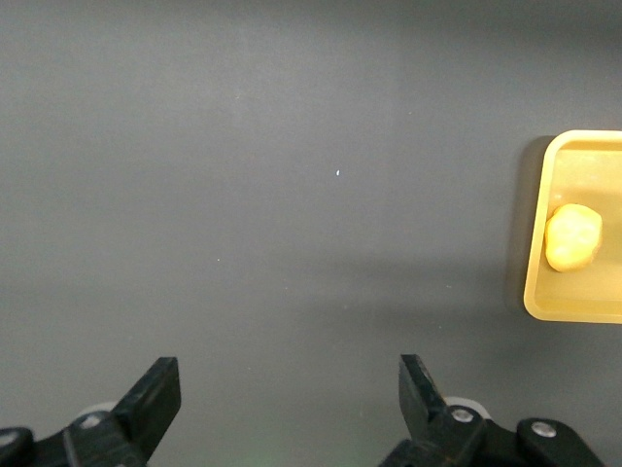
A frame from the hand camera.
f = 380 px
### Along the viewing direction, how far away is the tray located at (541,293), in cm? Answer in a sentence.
From the lens, the tray located at (541,293) is about 55.3 centimeters away.

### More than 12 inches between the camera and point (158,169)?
Yes

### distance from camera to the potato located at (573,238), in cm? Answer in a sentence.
From the viewpoint of this photo, the potato located at (573,238) is 48.2 centimeters away.

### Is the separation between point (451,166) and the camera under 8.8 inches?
No

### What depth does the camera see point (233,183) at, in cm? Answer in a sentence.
The camera is separated from point (233,183) by 54.3 centimeters.

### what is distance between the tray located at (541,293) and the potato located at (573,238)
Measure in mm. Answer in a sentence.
The tray located at (541,293) and the potato located at (573,238) are 107 millimeters apart.

